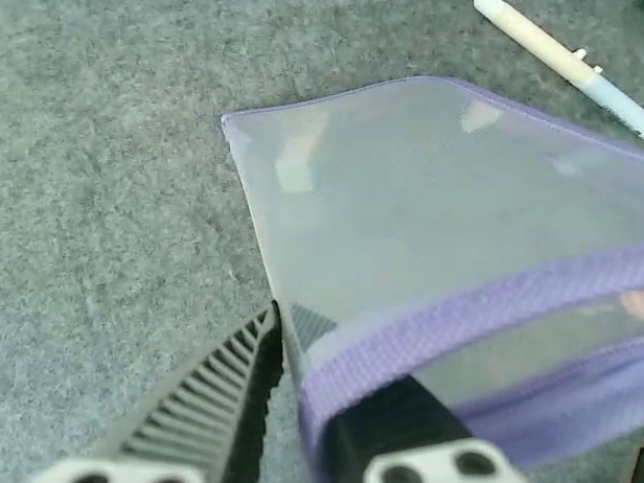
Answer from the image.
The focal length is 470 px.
Quick one: depth of the spot at x=60, y=119 (inches)? No need to be exact. Just the number.
Answer: 11
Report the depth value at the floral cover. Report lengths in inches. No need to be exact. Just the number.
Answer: No floral cover in view
Range to the spot at x=68, y=304 (inches)? No need to be exact. Just the number.
Answer: 11
Checking: how far is the white pen from my camera right now (inches)? No need to be exact. Just the number.
Answer: 11
